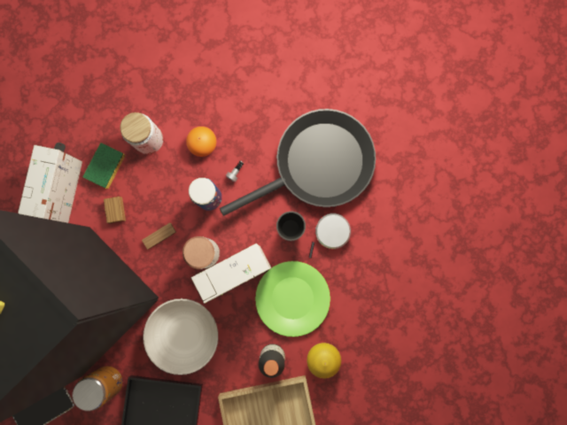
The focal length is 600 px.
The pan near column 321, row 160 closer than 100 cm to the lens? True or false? false
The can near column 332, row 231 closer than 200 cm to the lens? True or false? true
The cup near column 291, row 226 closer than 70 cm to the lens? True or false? false
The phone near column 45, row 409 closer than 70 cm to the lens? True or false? false
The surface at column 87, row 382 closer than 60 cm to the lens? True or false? false
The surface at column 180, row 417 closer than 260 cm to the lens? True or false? true
